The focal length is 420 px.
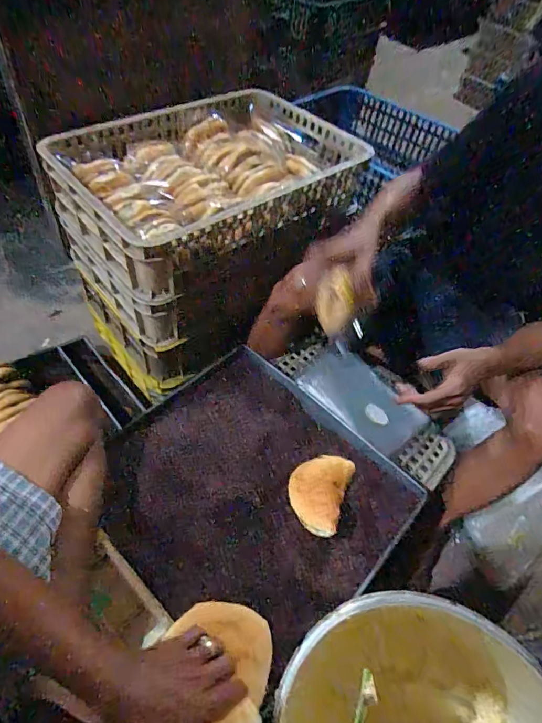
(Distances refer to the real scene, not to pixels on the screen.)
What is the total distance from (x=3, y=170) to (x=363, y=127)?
4.079 feet

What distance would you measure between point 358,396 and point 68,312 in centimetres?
91.8

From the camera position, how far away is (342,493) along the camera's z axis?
0.690m

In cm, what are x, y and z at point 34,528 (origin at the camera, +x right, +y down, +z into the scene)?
(-28.8, 20.2, 48.8)

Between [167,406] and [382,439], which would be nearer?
[167,406]

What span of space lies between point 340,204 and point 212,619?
860mm

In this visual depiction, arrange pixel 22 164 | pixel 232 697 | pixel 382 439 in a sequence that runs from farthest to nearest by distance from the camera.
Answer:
pixel 22 164 → pixel 382 439 → pixel 232 697

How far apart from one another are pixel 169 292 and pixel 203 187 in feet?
0.912

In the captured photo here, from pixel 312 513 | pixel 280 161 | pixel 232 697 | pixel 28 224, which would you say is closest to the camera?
pixel 232 697

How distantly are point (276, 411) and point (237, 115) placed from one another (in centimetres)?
78.5

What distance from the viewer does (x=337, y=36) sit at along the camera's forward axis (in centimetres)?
132.1

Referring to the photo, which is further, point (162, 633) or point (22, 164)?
point (22, 164)

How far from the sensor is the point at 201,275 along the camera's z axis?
811mm

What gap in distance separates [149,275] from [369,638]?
76.8 cm

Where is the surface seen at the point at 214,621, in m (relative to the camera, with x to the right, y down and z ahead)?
(-0.076, 0.341, 0.549)

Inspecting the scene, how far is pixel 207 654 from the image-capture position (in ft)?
1.545

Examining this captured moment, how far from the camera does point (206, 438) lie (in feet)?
2.481

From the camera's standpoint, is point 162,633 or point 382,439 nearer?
point 162,633

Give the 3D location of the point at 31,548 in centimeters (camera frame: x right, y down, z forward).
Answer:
(-28.6, 22.2, 47.7)

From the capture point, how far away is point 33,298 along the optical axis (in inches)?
53.98

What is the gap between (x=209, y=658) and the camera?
0.469 m

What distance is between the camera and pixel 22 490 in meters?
0.495

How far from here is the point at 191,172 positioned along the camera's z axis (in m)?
0.909
